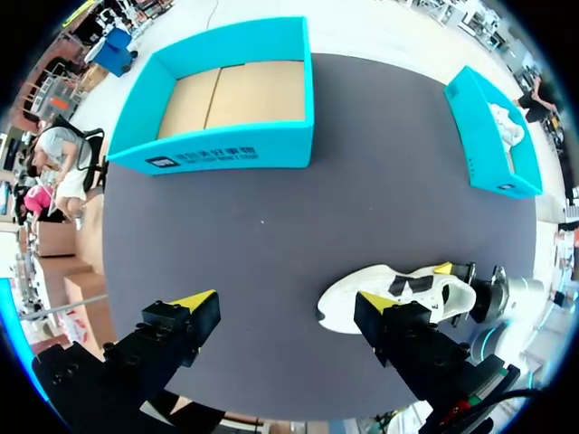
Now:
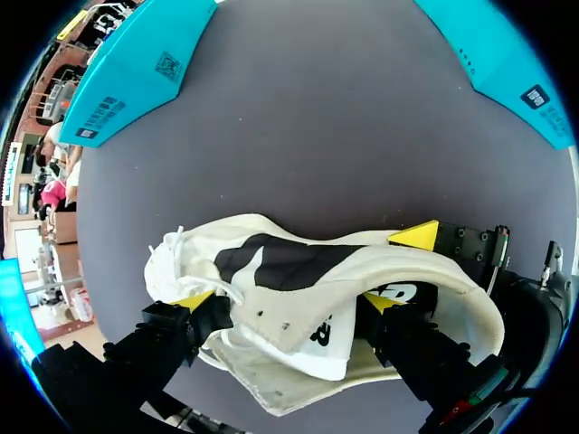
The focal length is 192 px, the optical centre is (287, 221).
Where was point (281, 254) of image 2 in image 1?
[414, 282]
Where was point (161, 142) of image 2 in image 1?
[297, 207]
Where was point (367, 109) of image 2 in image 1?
[425, 210]
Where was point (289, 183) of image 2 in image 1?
[395, 249]
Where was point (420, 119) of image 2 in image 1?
[444, 213]
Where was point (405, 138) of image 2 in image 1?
[438, 224]
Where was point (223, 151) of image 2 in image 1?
[360, 227]
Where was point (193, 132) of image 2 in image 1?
[334, 208]
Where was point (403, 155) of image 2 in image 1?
[436, 233]
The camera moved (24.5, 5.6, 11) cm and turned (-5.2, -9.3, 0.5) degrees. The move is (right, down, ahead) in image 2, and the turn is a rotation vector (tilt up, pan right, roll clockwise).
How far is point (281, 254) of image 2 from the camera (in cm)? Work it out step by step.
In image 1: (414, 282)
Lens distortion: too large to triangulate
Depth by eye ≈ 11.0 cm
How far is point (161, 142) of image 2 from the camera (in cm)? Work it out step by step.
In image 1: (297, 207)
Lens distortion: too large to triangulate
Depth by eye ≈ 20.8 cm
